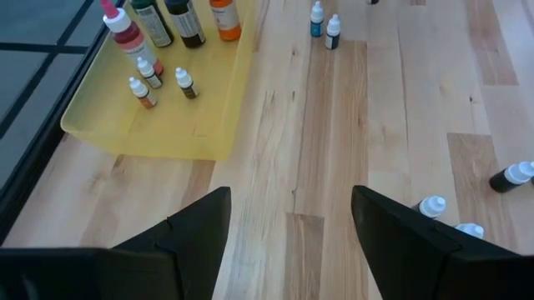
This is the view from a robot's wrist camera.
the on-screen vertical direction for getting the yellow tray at (147, 126) to the dark food coloring bottle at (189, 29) is up
toward the yellow tray at (147, 126), the camera-relative depth direction for the cap at (432, 205): farther
To place the yellow tray at (147, 126) at the cap at (432, 205), the robot would have to move it horizontally to the right in the image.
To reach the dark food coloring bottle, the cap at (432, 205) would have to move horizontally in the image, toward the left.
toward the cap at (432, 205), the camera-relative depth direction for the dark food coloring bottle: closer
